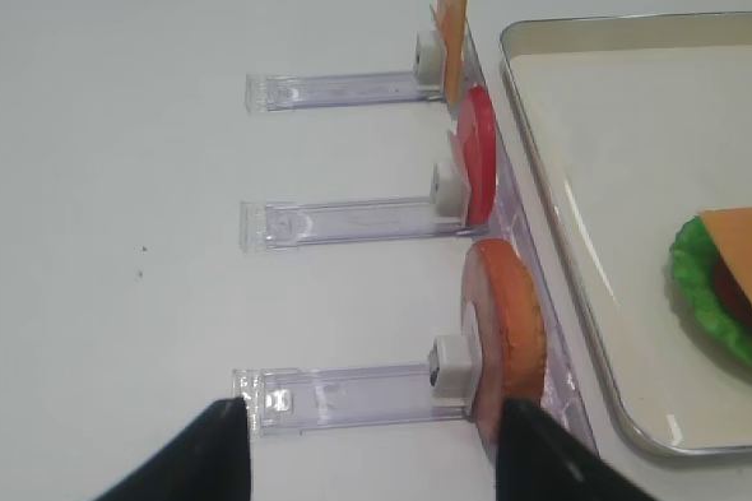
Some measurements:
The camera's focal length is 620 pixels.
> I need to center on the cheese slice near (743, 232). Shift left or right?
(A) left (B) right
(B)
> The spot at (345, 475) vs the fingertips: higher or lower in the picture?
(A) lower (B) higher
(A)
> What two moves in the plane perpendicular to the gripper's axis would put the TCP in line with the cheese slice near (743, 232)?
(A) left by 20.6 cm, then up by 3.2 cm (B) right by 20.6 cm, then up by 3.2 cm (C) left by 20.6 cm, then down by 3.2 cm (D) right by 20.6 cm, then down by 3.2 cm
(D)
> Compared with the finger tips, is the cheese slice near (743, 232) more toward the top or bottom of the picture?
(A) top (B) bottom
(A)
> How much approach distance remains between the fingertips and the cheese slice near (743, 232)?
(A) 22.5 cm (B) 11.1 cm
(A)
